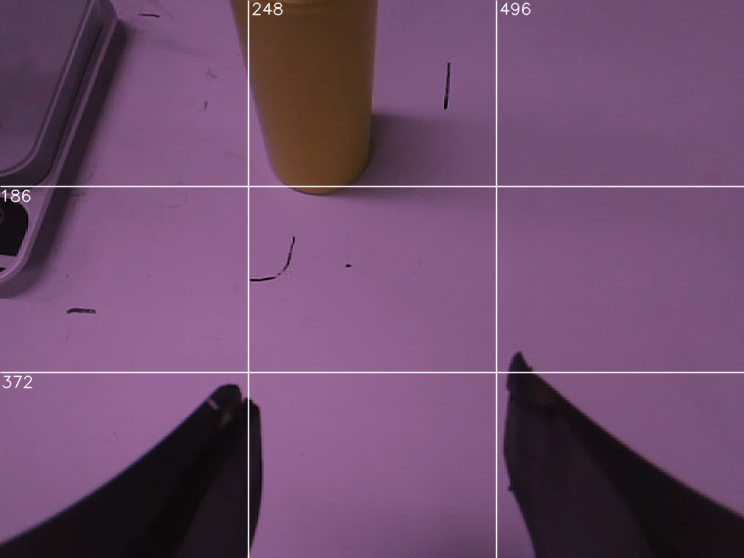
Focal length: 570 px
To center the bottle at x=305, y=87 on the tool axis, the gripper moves 0.033 m to the left and 0.055 m up.
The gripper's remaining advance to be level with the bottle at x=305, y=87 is 0.174 m.
